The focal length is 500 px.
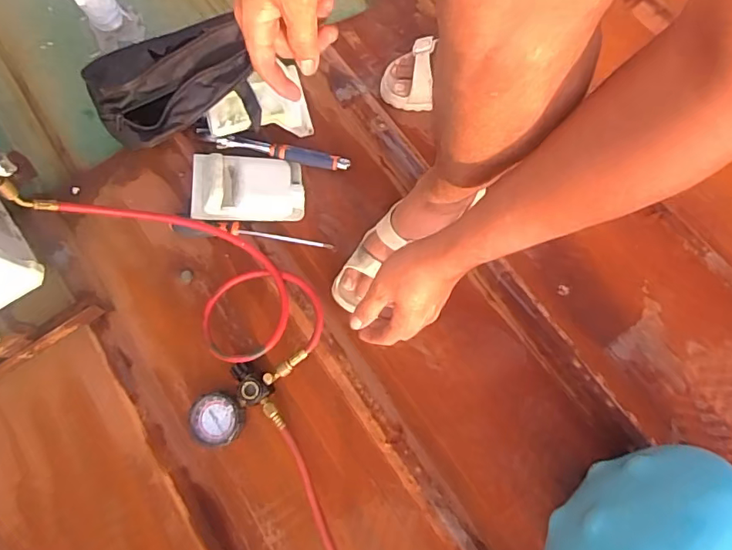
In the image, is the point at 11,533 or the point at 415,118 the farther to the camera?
the point at 415,118

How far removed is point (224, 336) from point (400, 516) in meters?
0.34

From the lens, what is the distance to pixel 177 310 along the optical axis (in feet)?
2.49

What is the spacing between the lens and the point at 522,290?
0.73m

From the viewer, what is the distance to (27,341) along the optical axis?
0.68 metres

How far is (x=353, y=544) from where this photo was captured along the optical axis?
2.122 feet

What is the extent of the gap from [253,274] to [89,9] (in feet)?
1.79

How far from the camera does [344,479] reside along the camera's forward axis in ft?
2.22

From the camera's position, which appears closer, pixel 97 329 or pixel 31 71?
pixel 97 329

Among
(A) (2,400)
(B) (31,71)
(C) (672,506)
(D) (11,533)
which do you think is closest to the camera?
(C) (672,506)

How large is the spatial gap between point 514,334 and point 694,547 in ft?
1.11

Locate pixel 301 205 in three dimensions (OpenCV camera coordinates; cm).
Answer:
(-9.9, -10.8, 78.1)

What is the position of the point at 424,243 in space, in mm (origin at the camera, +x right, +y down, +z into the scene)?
(56, -30, 484)

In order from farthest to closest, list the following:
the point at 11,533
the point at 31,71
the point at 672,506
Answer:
1. the point at 31,71
2. the point at 11,533
3. the point at 672,506

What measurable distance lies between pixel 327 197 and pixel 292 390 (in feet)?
1.00

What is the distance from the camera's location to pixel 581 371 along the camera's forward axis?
2.260 ft

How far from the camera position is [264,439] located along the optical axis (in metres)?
0.69

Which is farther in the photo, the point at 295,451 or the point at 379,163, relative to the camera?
the point at 379,163

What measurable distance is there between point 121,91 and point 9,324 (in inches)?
13.71

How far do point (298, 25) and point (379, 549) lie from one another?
0.61m

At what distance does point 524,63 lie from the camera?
1.022ft

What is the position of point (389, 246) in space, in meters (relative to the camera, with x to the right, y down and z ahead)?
(0.032, -0.040, 0.695)

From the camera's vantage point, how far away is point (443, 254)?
464mm
